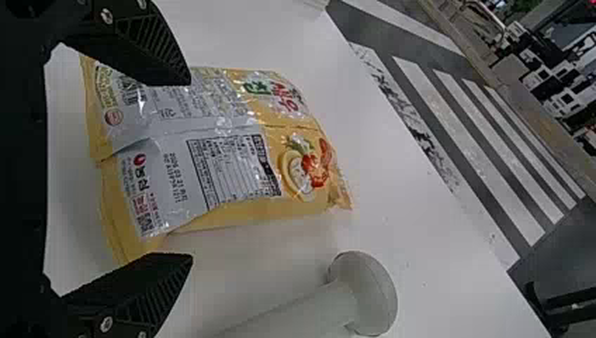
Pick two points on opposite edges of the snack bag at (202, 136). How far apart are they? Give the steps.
Actual size ≈ 19.8 cm
Edge pixels: (98, 162), (309, 111)
Size in pixels = √((309 - 98)² + (162 - 111)²) = 217 px
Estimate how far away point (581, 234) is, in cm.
343.0
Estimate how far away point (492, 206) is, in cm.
254.9
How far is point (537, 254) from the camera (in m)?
2.50
